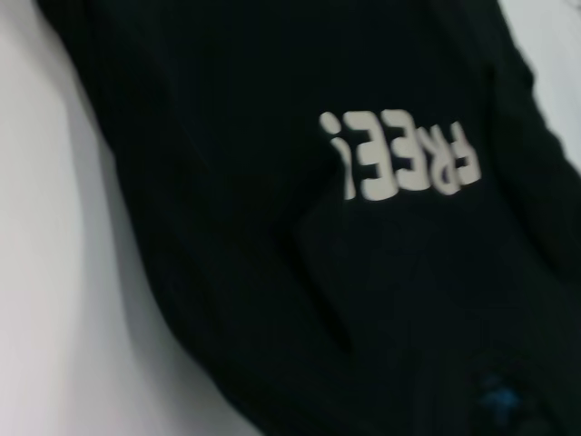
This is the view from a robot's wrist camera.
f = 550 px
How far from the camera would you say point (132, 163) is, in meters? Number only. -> 0.222
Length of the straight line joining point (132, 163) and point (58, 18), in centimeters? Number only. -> 6.1
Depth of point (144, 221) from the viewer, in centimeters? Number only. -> 21.9
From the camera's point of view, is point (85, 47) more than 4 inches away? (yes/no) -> yes
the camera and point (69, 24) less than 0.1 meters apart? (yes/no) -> no
